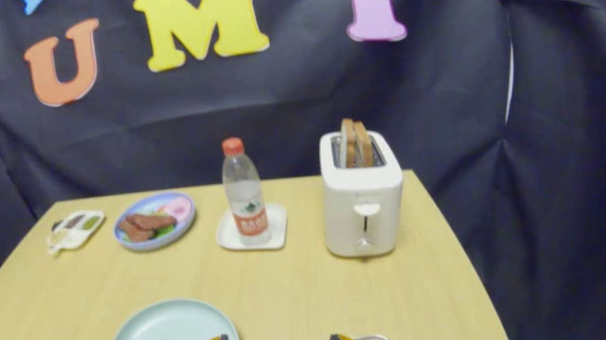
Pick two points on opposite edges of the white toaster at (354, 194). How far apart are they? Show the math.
Physical size: about 11.7 cm
Edges: (323, 194), (401, 194)
Apparent size = 401 - 323 = 78 px
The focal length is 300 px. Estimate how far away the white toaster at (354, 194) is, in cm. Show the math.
Distance from the camera = focal length * physical size / apparent size = 300 * 11.7 / 78 = 45.0 cm
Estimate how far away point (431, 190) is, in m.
0.863
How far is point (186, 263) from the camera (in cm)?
55.0
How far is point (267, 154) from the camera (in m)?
0.841
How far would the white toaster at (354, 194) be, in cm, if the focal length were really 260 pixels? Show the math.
Distance from the camera = focal length * physical size / apparent size = 260 * 11.7 / 78 = 39.0 cm
